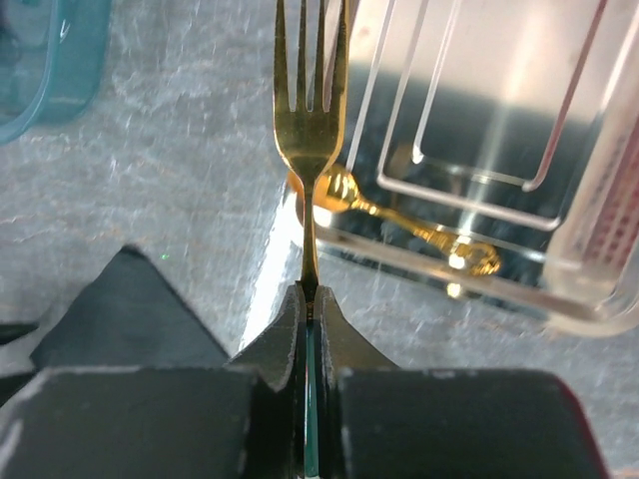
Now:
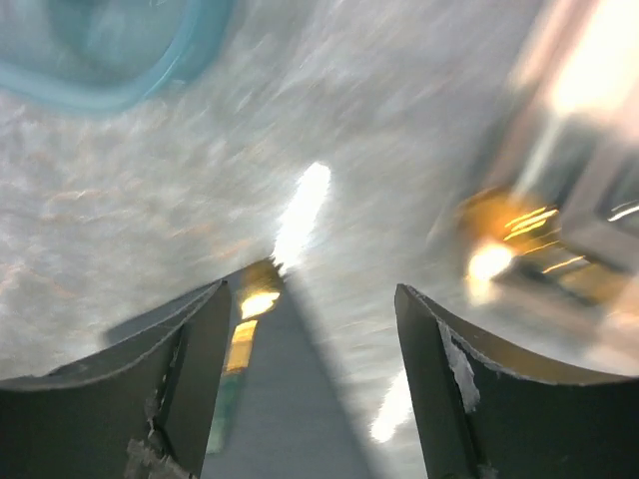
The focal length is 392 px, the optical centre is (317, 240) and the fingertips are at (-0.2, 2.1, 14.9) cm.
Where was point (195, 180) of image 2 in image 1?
[98, 195]
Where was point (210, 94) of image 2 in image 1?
[101, 121]
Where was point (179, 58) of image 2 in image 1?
[43, 100]
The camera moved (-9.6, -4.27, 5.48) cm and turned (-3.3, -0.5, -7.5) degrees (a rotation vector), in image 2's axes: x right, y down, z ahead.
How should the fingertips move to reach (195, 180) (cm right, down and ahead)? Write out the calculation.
Match in image 1: (98, 195)
Lens distortion: small
With the camera's turn undone = (98, 195) rotated by (3.3, 0.5, 7.5) degrees = (109, 144)
Parallax in x = 109 - 195 = -86 px
Pixels from centre = 109 - 317 = -208 px
Depth = (focal length * move right - pixels from centre * move ahead) / parallax = (392 * (-9.6) - (-208) * 5.48) / (-86) = (-3763.2 - (-1139.84)) / (-86) = -2623.36 / (-86) = 30.5 cm
Right of the camera = (x - centre x) * depth / focal length = (195 - 317) * 30.5 / 392 = -9.5 cm
Down from the camera = (y - centre y) * depth / focal length = (180 - 240) * 30.5 / 392 = -4.7 cm
Offset = (right, down, depth) - fingertips = (-9.5, -4.7, 30.5) - (-0.2, 2.1, 14.9) = (-9.3, -6.8, 15.6) cm
Is that point where the fingertips would close? no
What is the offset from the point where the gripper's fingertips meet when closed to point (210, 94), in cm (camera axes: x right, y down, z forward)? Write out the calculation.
Match in image 1: (101, 121)
Lens distortion: small
With the camera's turn undone = (101, 121) rotated by (3.3, 0.5, 7.5) degrees = (120, 69)
Parallax in x = 120 - 210 = -90 px
Pixels from centre = 120 - 317 = -197 px
Depth = (focal length * move right - pixels from centre * move ahead) / parallax = (392 * (-9.6) - (-197) * 5.48) / (-90) = (-3763.2 - (-1079.56)) / (-90) = -2683.64 / (-90) = 29.8 cm
Right of the camera = (x - centre x) * depth / focal length = (210 - 317) * 29.8 / 392 = -8.1 cm
Down from the camera = (y - centre y) * depth / focal length = (94 - 240) * 29.8 / 392 = -11.1 cm
Offset = (right, down, depth) - fingertips = (-8.1, -11.1, 29.8) - (-0.2, 2.1, 14.9) = (-7.9, -13.2, 14.9) cm
Is that point where the fingertips would close? no
